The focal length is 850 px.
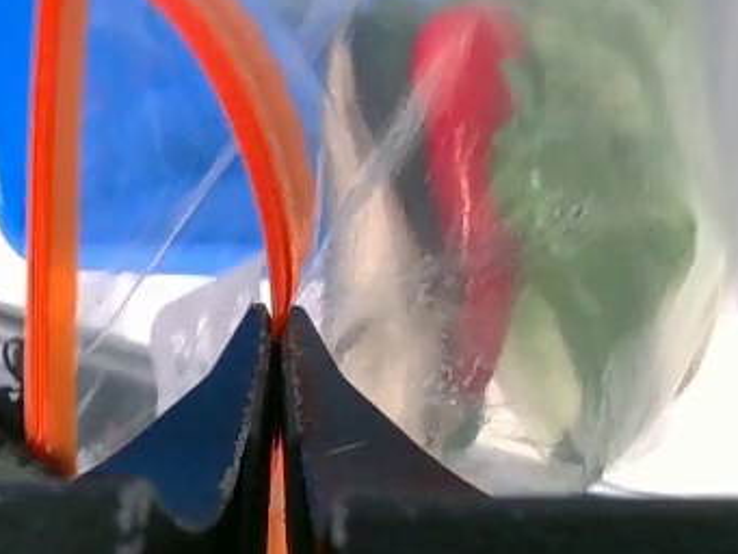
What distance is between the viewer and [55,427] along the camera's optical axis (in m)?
0.195

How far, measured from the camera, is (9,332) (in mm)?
782

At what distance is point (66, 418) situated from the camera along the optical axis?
197mm

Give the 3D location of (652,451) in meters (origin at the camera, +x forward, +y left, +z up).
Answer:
(0.474, -0.149, -0.090)

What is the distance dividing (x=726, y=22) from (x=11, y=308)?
64.4 centimetres

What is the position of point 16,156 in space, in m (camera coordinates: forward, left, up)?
(0.509, 0.219, 0.077)

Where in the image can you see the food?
(529, 213)

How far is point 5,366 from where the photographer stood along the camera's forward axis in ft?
2.587

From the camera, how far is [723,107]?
410 mm

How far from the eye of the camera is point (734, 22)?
398mm

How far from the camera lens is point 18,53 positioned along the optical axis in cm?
51.2

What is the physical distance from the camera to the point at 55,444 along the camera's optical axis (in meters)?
0.195

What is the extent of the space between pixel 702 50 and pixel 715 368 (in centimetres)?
15.6
